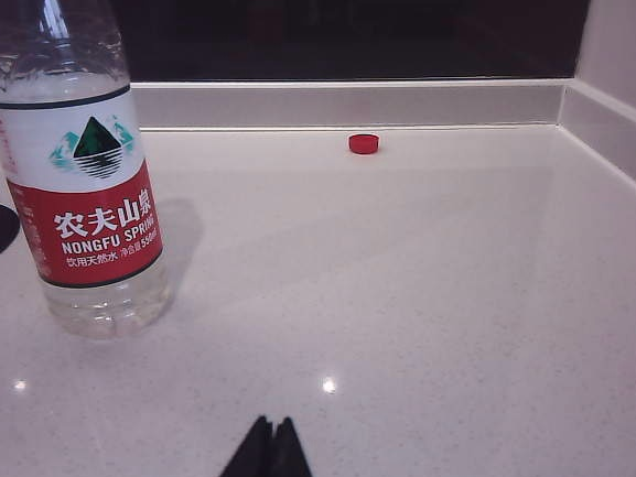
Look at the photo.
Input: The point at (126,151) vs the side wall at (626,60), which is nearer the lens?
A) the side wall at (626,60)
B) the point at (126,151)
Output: B) the point at (126,151)
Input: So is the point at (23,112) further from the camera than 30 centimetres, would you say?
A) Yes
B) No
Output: B) No
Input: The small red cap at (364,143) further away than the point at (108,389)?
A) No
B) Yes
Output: B) Yes
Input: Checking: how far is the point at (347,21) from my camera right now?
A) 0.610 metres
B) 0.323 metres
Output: A) 0.610 metres
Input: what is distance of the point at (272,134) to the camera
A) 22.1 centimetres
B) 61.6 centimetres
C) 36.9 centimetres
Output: B) 61.6 centimetres
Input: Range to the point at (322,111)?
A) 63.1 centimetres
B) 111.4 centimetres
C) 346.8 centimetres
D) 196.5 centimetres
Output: A) 63.1 centimetres
